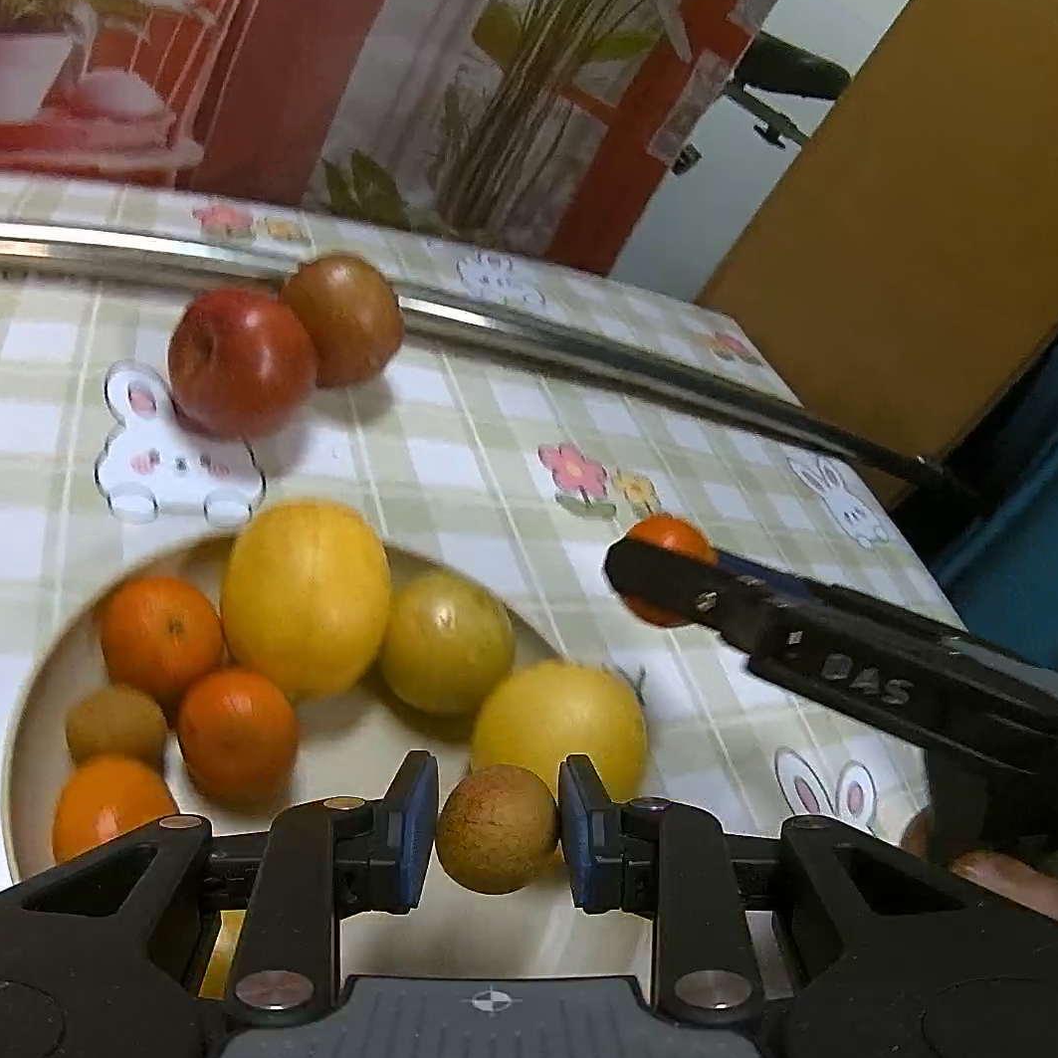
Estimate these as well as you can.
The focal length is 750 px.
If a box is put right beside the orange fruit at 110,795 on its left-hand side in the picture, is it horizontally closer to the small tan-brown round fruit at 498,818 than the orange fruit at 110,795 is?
No
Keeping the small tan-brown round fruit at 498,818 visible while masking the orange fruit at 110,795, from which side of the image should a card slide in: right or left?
Left
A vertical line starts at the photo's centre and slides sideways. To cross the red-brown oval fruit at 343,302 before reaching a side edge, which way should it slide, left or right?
Left
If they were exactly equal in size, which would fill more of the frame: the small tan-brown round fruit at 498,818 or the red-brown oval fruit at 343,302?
The small tan-brown round fruit
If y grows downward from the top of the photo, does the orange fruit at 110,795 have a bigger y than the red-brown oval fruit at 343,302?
Yes
